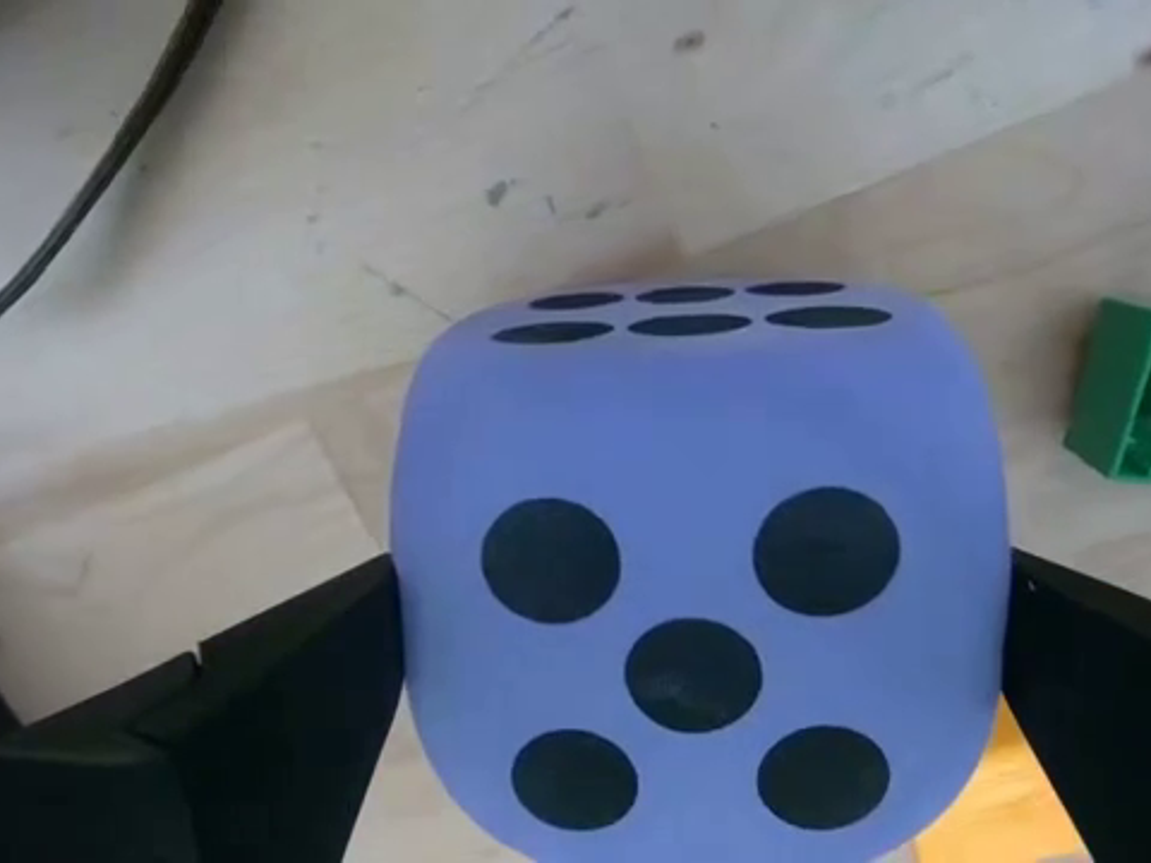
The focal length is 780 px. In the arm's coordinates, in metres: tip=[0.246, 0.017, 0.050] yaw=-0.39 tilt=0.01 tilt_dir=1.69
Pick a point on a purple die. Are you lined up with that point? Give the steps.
Purple die: pixel (701, 530)
Going straight down, the gripper lands at: (692, 574)
Error right in the picture: about 0.000 m
Error up in the picture: about 0.016 m
Picture right, in the arm's axes = (cos(yaw), sin(yaw)) = (cos(-0.39), sin(-0.39)) = (0.925, -0.380)
Picture up, in the arm's axes = (-sin(yaw), cos(yaw)) = (0.380, 0.925)
Move = error right * picture right + error up * picture up = 0.000 * (0.925, -0.380) + 0.016 * (0.380, 0.925) = (0.006, 0.015) m
New position = tip + move = (0.246, 0.017) + (0.006, 0.015) = (0.252, 0.032) m
Distance to move = sqrt(0.006^2 + 0.015^2) = 0.016 m
Lined up (within 0.02 m)? 0.016 < 0.02, so yes
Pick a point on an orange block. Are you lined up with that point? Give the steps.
Orange block: pixel (1005, 825)
Going straight down, the gripper lands at: (692, 574)
Error right in the picture: about 0.067 m
Error up in the picture: about -0.070 m
Picture right, in the arm's axes = (cos(yaw), sin(yaw)) = (cos(-0.39), sin(-0.39)) = (0.925, -0.380)
Picture up, in the arm's axes = (-sin(yaw), cos(yaw)) = (0.380, 0.925)
Move = error right * picture right + error up * picture up = 0.067 * (0.925, -0.380) + (-0.070) * (0.380, 0.925) = (0.035, -0.090) m
New position = tip + move = (0.246, 0.017) + (0.035, -0.090) = (0.281, -0.073) m
Distance to move = sqrt(0.035^2 + (-0.090)^2) = 0.097 m
Lined up (within 0.02 m)? 0.097 >= 0.02, so no
